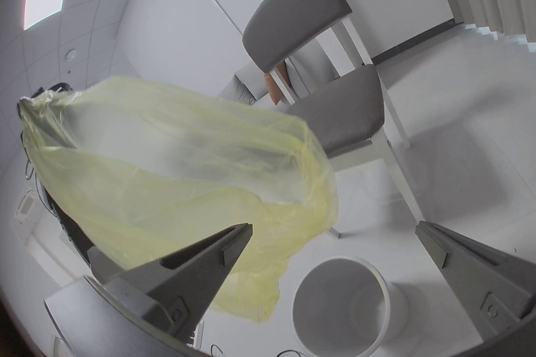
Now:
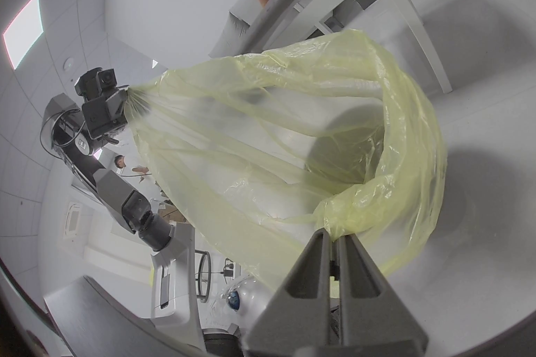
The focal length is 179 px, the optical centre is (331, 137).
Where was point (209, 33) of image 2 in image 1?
[210, 85]
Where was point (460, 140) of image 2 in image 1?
[425, 271]
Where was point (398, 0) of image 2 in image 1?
[394, 174]
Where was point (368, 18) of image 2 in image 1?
hidden
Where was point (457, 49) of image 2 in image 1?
[435, 182]
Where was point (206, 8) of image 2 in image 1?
[214, 61]
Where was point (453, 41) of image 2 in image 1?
[433, 172]
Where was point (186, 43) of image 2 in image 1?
[185, 86]
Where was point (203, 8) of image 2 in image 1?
[211, 61]
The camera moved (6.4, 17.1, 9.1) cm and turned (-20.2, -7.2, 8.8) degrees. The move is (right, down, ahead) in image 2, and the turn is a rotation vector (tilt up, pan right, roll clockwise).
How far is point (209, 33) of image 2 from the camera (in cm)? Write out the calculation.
Same point in image 1: (210, 85)
Lens distortion: too large to triangulate
Depth: about 173.8 cm
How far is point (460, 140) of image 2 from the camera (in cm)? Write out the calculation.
Same point in image 1: (425, 271)
Lens distortion: too large to triangulate
Depth: about 36.5 cm
